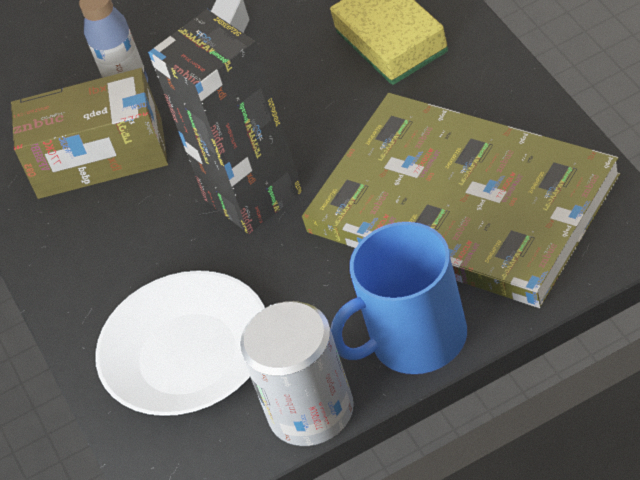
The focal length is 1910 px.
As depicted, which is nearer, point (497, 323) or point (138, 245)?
point (497, 323)

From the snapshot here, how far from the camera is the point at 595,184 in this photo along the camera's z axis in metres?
1.688

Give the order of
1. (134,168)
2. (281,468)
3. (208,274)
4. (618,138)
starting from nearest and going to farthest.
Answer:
(281,468) → (208,274) → (134,168) → (618,138)

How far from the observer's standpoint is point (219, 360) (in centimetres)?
167.2

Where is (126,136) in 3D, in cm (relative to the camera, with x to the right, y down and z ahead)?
(-18.3, -9.8, 180.5)

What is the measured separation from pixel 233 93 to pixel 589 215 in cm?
33.1

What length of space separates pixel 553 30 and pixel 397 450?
0.844 meters

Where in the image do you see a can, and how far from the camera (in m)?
(297, 373), 1.519 m

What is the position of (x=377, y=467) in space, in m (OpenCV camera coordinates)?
(0.081, 0.319, 2.687)

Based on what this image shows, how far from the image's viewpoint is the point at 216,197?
177.0 cm

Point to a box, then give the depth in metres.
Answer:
(227,119), 1.664 metres

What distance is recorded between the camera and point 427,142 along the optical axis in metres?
1.761

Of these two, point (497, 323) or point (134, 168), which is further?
point (134, 168)

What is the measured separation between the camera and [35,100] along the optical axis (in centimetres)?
183.1

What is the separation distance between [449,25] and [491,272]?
0.339 meters

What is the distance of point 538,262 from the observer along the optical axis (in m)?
1.645

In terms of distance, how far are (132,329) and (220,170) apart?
162mm

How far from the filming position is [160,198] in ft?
5.960

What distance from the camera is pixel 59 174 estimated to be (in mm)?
1828
